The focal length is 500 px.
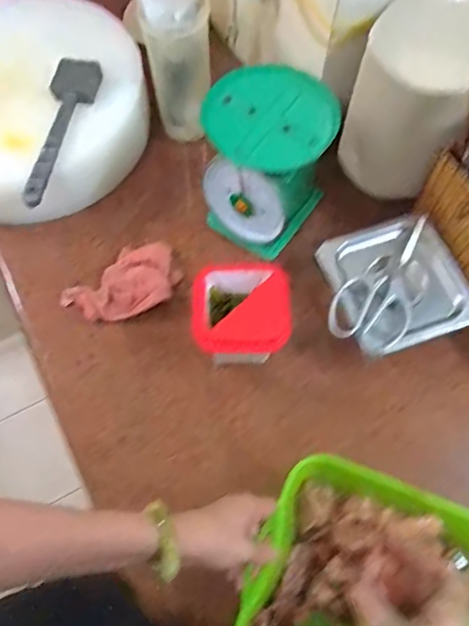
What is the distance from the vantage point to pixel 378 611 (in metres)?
0.464

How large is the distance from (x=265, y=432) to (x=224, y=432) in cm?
5.4

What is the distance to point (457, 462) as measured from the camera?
2.176 ft

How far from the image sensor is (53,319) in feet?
2.290

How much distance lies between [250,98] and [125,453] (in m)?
0.475

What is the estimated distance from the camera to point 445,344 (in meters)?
0.696

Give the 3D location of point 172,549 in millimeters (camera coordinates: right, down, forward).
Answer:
(-57, 217, 449)

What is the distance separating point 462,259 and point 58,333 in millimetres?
565

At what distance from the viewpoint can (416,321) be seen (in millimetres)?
637

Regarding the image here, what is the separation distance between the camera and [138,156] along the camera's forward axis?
0.794m

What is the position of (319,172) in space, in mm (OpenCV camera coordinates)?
(127, -211, 759)

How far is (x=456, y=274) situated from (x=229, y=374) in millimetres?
332

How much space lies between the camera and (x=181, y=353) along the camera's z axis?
2.244 ft

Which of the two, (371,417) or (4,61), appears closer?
(371,417)

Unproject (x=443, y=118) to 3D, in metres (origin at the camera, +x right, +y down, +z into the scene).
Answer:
(0.251, -0.234, 0.614)

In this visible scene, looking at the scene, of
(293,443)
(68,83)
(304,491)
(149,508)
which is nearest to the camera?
(149,508)

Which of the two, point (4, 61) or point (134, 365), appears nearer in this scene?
point (134, 365)

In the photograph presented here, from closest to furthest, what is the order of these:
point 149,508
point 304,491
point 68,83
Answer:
point 149,508 < point 304,491 < point 68,83

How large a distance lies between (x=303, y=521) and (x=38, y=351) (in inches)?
16.31

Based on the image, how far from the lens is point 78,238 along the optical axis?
765 millimetres

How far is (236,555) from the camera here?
0.466m

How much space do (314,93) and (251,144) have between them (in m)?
0.106

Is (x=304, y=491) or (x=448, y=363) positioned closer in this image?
(x=304, y=491)
